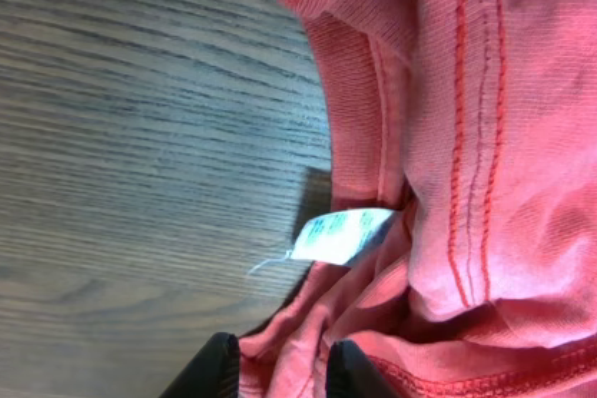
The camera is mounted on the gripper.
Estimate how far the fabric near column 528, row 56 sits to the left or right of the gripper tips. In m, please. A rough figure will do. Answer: 0.05 m to the right.
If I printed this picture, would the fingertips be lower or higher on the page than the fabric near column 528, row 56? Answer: Lower.
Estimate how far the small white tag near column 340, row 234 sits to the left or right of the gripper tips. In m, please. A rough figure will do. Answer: 0.02 m to the right.
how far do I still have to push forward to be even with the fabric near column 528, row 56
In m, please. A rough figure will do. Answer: 0.02 m.
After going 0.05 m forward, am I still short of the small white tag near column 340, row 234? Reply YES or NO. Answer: YES.
